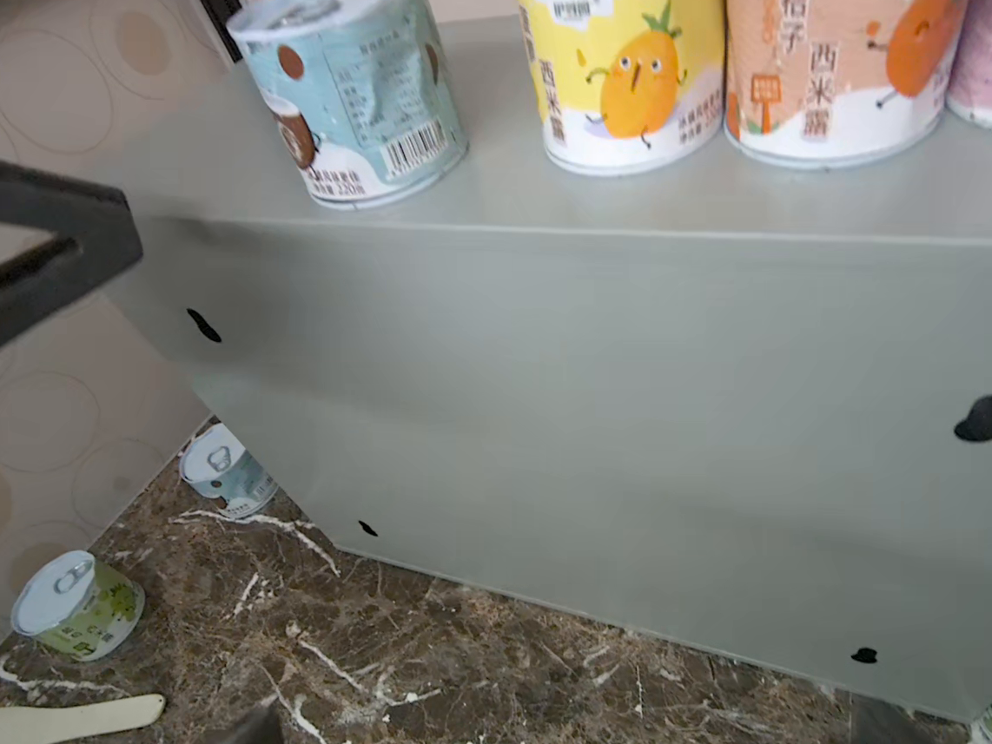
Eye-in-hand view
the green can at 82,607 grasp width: 9.6 centimeters
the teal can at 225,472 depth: 57.9 centimeters
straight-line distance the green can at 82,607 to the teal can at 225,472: 15.1 centimeters
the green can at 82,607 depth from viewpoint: 51.4 centimeters
